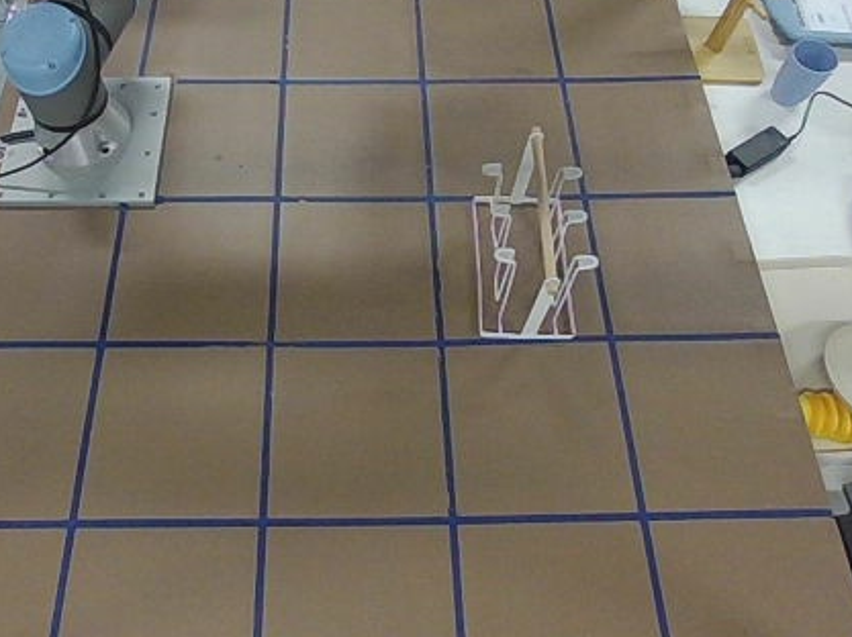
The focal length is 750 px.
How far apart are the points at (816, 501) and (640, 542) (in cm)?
23.6
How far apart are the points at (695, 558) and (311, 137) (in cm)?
80.3
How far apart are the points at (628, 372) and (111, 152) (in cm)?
83.5
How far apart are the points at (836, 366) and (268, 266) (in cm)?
83.5
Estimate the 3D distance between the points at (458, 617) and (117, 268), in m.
0.664
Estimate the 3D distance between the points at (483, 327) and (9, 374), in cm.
66.3
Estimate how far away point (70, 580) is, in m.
0.912
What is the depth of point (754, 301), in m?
1.088
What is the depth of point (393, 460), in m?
0.983
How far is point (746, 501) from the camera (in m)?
0.953
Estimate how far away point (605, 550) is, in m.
0.927
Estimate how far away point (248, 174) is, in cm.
120.2
